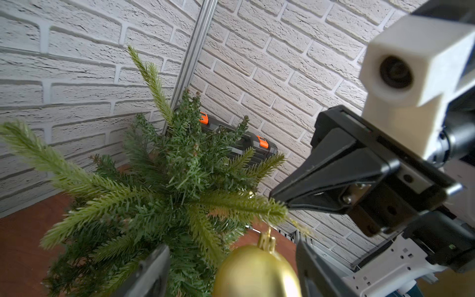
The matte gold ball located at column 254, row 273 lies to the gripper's right.
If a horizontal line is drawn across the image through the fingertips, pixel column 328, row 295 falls below it.
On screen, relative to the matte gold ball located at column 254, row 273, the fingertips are higher.
